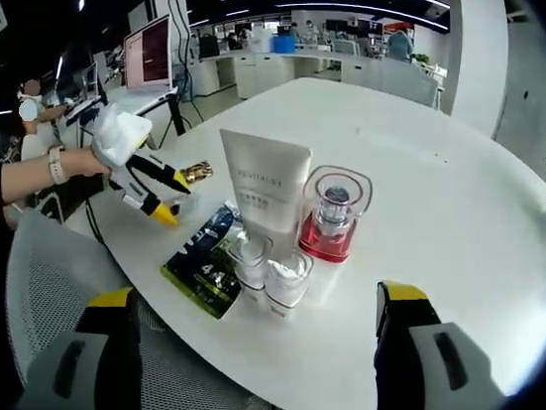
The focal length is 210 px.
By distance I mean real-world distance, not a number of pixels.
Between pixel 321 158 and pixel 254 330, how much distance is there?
34.2 centimetres

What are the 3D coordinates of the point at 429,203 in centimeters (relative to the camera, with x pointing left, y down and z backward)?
(-29.8, 0.0, -31.4)

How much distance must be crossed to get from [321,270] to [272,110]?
0.596 meters

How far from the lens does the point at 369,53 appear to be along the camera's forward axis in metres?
2.765

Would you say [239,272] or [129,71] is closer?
[239,272]

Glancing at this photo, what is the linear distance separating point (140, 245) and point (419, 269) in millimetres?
423

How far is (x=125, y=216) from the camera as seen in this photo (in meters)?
0.325

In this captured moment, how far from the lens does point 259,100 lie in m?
0.713

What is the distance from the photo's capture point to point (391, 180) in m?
0.363

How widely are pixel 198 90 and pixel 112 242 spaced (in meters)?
3.544

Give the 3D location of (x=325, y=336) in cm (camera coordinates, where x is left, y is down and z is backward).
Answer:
(-6.0, 14.3, -19.1)

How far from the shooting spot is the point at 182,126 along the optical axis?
2.349 ft

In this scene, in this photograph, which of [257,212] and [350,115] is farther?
[350,115]

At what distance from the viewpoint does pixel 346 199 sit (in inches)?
4.39

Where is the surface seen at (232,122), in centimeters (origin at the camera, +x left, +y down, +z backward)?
(11.8, -24.4, -57.6)

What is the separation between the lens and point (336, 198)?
4.46 inches

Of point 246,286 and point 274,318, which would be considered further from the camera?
point 274,318

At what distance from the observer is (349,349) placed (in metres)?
0.176

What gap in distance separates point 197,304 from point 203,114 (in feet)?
8.991

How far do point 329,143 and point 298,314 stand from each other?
37.9 cm

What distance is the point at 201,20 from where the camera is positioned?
3272mm

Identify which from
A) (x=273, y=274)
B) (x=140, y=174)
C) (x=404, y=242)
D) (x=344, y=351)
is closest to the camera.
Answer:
(x=273, y=274)

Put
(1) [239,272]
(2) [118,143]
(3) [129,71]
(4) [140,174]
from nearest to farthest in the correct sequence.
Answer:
(1) [239,272] → (2) [118,143] → (4) [140,174] → (3) [129,71]
